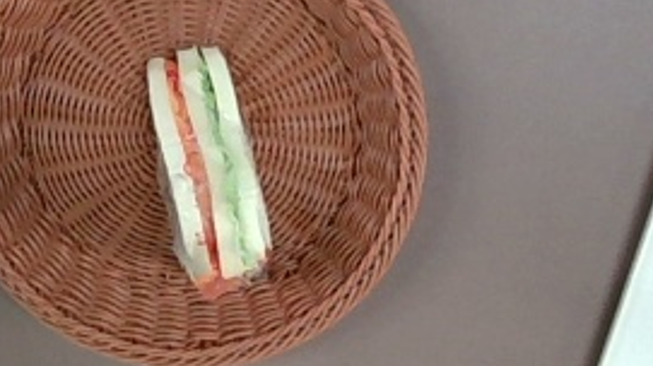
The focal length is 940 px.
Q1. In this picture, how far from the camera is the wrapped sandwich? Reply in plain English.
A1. The camera sees the wrapped sandwich at a depth of 20.8 inches.

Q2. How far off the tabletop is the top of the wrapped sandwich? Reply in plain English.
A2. Measured up from the tabletop, the highest point of the wrapped sandwich is at 4.9 inches.

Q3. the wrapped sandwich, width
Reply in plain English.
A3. The breadth of the wrapped sandwich is about 2.1 inches.

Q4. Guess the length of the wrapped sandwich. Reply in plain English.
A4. In the real world, the longest dimension of the wrapped sandwich is about 5.7 inches.

